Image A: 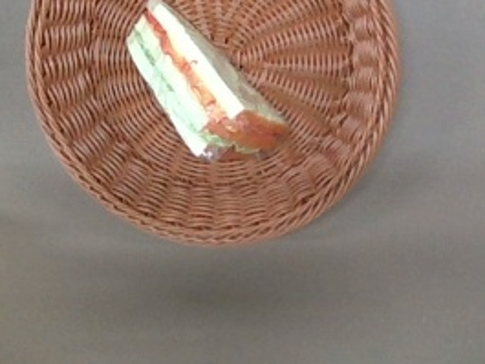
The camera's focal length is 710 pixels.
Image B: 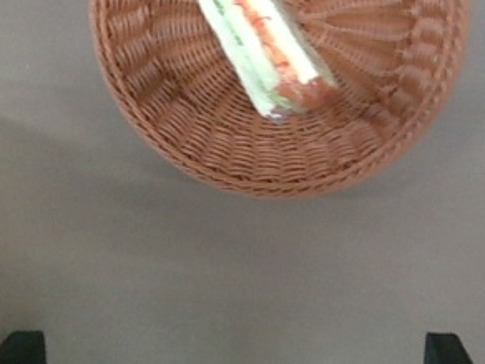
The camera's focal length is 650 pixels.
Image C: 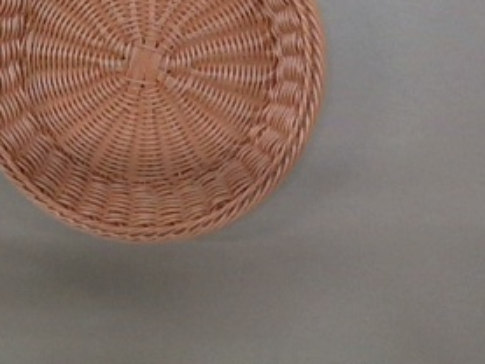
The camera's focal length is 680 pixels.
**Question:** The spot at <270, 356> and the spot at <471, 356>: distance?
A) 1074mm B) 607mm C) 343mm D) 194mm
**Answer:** D) 194mm

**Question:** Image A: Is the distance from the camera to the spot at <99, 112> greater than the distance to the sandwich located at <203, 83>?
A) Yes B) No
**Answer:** A) Yes

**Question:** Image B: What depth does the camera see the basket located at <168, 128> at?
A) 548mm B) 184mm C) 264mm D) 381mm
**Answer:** A) 548mm

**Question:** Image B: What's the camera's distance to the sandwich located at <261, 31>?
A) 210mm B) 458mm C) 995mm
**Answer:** B) 458mm

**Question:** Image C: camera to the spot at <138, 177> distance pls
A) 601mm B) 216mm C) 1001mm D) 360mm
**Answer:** A) 601mm

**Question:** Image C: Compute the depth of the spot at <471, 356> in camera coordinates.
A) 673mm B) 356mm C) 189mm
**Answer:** A) 673mm

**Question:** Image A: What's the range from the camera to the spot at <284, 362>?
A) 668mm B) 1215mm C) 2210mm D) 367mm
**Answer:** A) 668mm

